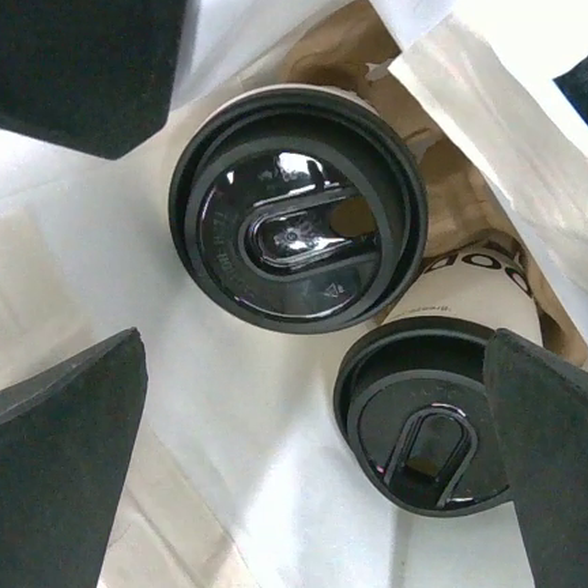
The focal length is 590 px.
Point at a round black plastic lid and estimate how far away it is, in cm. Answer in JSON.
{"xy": [414, 418], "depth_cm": 20.8}
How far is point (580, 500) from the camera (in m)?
0.095
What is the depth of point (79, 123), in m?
0.081
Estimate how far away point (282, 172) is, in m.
0.186
